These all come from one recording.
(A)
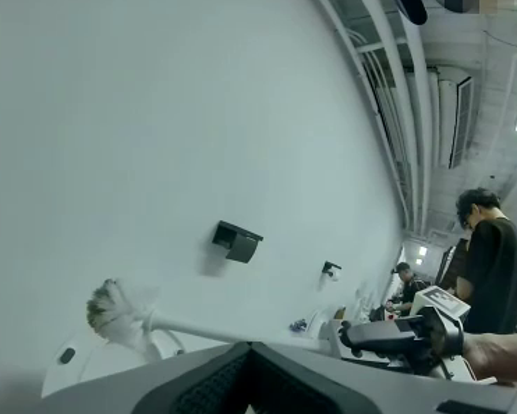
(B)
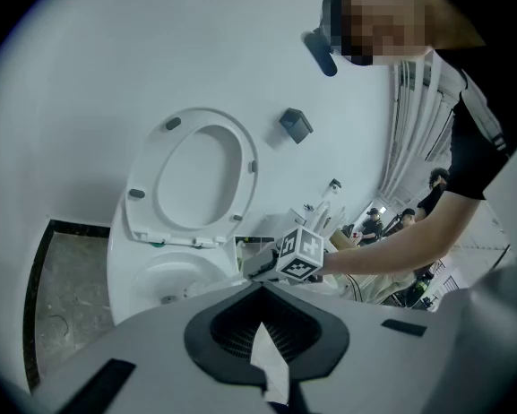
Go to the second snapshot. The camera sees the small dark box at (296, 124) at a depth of 27 inches.
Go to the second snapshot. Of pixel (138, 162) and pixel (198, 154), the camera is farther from pixel (198, 154).
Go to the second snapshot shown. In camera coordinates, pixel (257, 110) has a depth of 24 inches.
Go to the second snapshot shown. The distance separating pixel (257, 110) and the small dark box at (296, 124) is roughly 9 inches.
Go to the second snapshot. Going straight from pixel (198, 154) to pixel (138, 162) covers 6 inches.
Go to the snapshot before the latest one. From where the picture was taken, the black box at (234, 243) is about 32 inches away.
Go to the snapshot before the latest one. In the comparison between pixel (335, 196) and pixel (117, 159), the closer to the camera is pixel (117, 159).
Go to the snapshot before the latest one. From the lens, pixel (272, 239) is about 45 inches away.
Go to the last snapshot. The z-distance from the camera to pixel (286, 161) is 38 inches.
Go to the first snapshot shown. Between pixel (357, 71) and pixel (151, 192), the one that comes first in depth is pixel (151, 192).
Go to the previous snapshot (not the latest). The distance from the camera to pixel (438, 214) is 166 inches.
